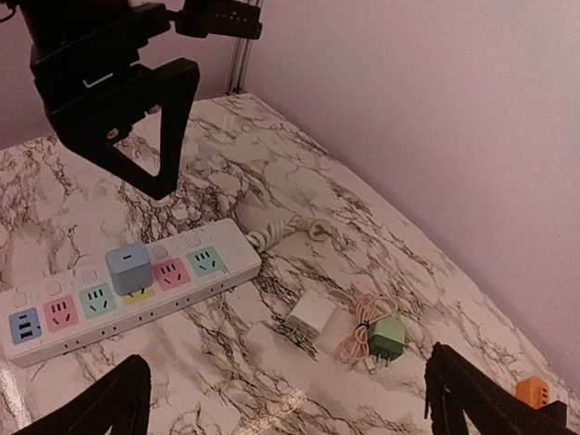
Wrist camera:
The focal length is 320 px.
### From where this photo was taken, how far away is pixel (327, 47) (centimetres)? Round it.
I'd say 57 centimetres.

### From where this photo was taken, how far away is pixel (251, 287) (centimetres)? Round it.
I'd say 37 centimetres.

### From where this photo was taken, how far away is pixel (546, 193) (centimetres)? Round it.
I'd say 37 centimetres.

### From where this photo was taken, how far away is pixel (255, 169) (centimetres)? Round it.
I'd say 53 centimetres.

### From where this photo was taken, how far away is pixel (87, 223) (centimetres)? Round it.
I'd say 36 centimetres.

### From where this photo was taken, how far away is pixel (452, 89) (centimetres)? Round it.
I'd say 43 centimetres.

